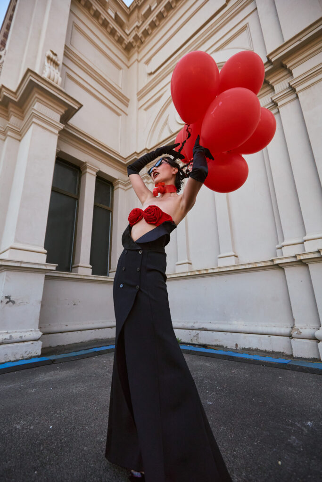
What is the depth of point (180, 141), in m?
1.996
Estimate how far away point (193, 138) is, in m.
1.866
